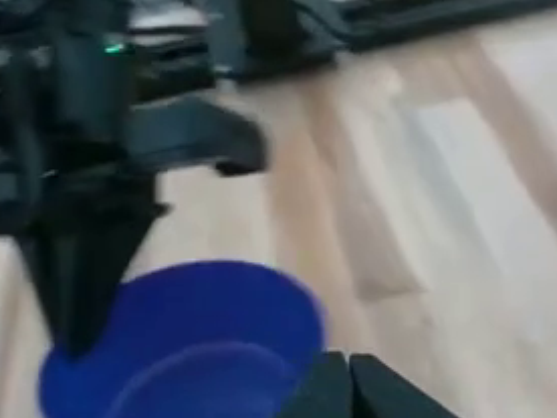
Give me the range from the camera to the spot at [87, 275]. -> The estimated depth of the spot at [87, 275] from the camera is 28.5 centimeters.
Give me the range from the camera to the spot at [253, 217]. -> The estimated depth of the spot at [253, 217] from the camera is 47.4 centimeters.
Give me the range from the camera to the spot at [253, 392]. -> The estimated depth of the spot at [253, 392] from the camera is 28.6 centimeters.
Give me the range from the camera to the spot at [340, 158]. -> The estimated depth of the spot at [340, 158] from the camera is 50.7 centimeters.
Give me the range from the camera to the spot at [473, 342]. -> The estimated depth of the spot at [473, 342] from the camera is 36.0 centimeters.
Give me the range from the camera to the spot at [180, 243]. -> The estimated depth of the spot at [180, 243] from the camera is 46.8 centimeters.
